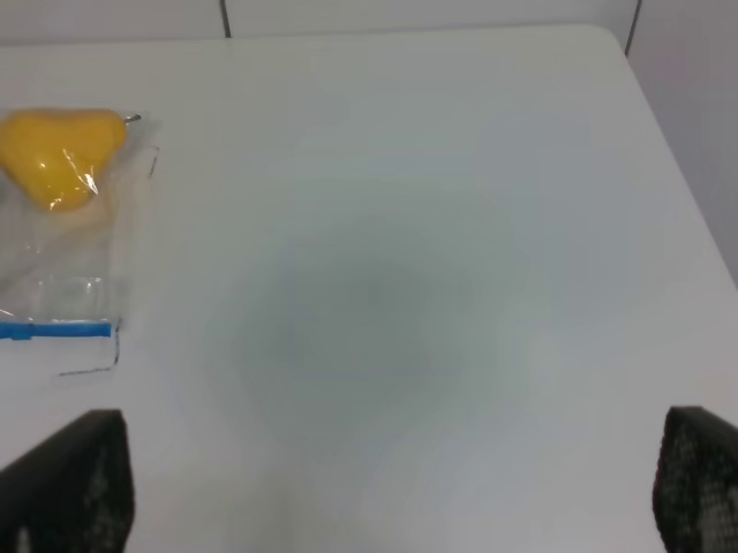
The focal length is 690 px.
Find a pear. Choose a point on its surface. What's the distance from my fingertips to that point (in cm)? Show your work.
Where the fingertips would meet: at (394, 459), depth ≈ 12.0 cm
Pear: at (59, 149), depth ≈ 51.1 cm
Forward = object depth - fingertip depth = 51.1 - 12.0 = 39.1 cm
Right of the fingertips ≈ -22.9 cm
Down from the fingertips ≈ -12.7 cm
Total distance = sqrt(forward^2 + right^2 + down^2) = sqrt(39.1^2 + (-22.9)^2 + (-12.7)^2) = 47.1 cm
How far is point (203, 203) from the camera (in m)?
0.559
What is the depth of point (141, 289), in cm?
50.3
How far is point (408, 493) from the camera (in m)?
0.390
